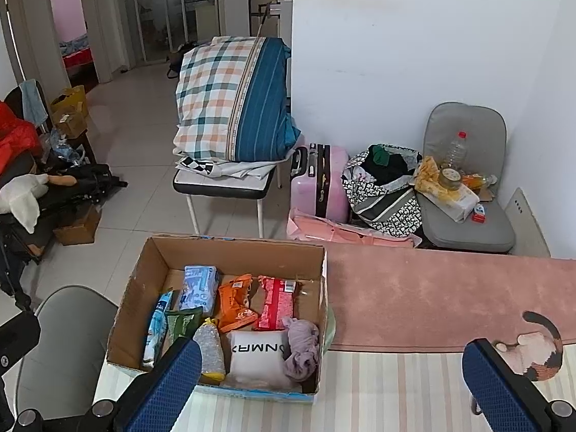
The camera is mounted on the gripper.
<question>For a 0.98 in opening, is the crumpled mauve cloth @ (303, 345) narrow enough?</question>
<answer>No.</answer>
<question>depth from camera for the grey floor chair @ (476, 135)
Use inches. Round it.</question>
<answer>Approx. 43 in.</answer>
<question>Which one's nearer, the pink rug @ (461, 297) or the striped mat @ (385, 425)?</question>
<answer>The striped mat.</answer>
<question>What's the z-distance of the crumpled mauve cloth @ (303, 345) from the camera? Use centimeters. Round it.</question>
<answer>Approx. 43 cm.</answer>
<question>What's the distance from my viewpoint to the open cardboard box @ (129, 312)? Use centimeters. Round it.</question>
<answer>Approx. 43 cm.</answer>
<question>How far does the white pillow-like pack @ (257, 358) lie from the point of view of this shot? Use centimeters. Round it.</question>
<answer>Approx. 43 cm.</answer>
